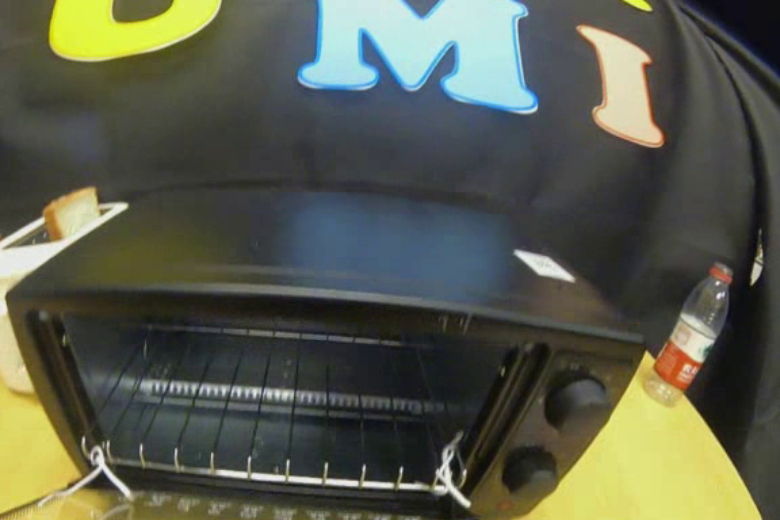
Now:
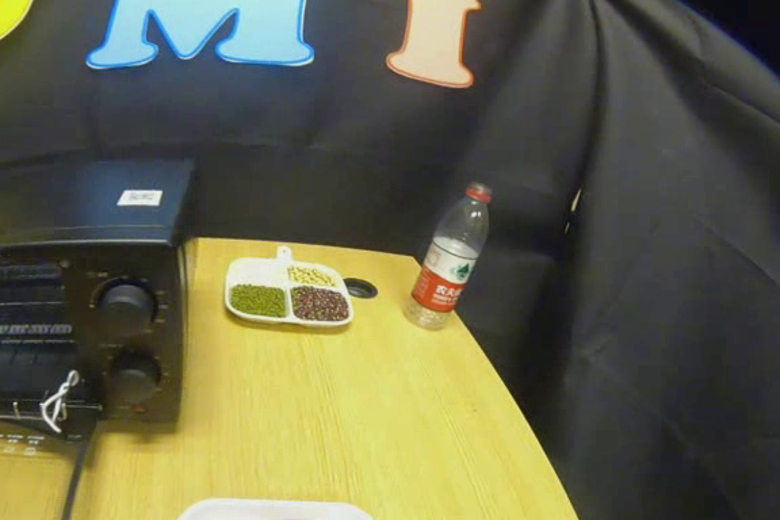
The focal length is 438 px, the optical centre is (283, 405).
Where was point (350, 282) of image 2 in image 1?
hidden
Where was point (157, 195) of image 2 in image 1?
[554, 264]
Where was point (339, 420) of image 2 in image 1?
[640, 504]
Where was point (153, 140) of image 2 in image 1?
[375, 178]
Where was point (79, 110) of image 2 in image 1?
[291, 133]
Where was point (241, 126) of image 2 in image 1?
[473, 173]
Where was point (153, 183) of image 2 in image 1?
[520, 243]
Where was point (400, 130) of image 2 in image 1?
[607, 189]
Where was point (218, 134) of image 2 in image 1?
[451, 180]
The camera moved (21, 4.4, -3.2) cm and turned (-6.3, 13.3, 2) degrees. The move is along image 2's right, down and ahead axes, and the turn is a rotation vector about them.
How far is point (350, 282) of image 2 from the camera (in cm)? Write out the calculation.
In image 1: hidden, so can't triangulate
Estimated depth ≈ 61.4 cm
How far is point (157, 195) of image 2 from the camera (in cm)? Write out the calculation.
In image 1: (554, 264)
Lens distortion: too large to triangulate
Estimated depth ≈ 28.2 cm
